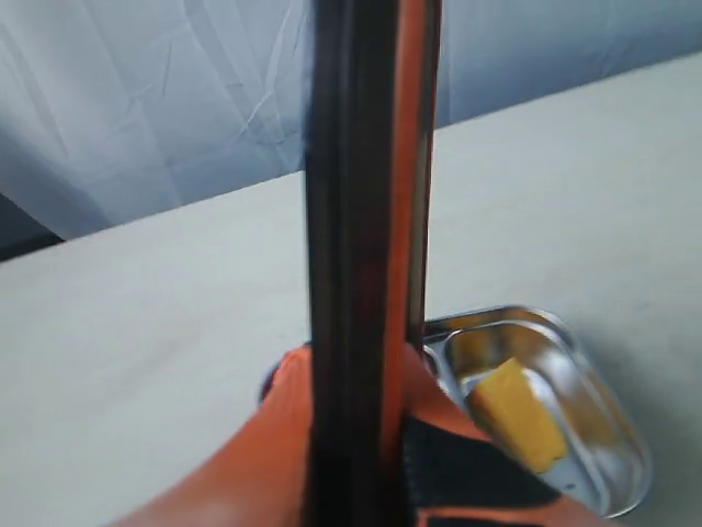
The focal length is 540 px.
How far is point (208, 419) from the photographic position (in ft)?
1.405

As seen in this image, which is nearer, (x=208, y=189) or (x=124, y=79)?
(x=124, y=79)

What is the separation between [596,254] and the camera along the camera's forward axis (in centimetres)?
51.1

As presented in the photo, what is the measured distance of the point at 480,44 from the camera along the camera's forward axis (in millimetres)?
750

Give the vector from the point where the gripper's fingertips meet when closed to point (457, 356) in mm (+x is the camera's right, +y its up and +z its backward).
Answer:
(80, -56, -286)

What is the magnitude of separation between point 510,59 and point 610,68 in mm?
195

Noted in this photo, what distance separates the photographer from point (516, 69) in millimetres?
797

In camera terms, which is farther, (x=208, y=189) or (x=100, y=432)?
(x=208, y=189)

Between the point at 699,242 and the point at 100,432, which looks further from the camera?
the point at 699,242

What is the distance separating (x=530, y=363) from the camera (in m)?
0.413

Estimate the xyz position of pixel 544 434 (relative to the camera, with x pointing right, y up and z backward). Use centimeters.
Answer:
(13.4, -13.3, -37.3)

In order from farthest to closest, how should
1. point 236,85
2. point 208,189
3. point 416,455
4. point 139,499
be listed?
point 208,189, point 236,85, point 139,499, point 416,455

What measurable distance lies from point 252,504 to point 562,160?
0.634 meters

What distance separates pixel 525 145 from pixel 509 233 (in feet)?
0.543

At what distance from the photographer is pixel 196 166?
0.712m

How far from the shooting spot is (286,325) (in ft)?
1.602

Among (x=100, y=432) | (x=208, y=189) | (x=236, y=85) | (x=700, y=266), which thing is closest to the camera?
(x=100, y=432)

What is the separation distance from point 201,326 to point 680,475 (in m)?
0.388

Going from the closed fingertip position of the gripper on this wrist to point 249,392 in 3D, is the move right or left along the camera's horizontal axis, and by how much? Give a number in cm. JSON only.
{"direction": "left", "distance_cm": 8.3}

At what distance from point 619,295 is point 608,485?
0.178 meters

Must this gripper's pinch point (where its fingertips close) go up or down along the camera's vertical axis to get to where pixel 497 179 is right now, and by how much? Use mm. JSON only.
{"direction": "up", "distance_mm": 100}

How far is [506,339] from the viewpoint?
0.406 meters

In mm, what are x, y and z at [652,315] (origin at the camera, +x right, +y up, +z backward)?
(250, -63, -451)

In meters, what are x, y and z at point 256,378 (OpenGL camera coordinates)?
(-0.078, -0.115, -0.451)

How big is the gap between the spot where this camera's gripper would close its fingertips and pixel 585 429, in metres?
0.310

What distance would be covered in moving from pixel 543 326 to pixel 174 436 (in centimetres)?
29.0

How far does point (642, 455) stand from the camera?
0.996 feet
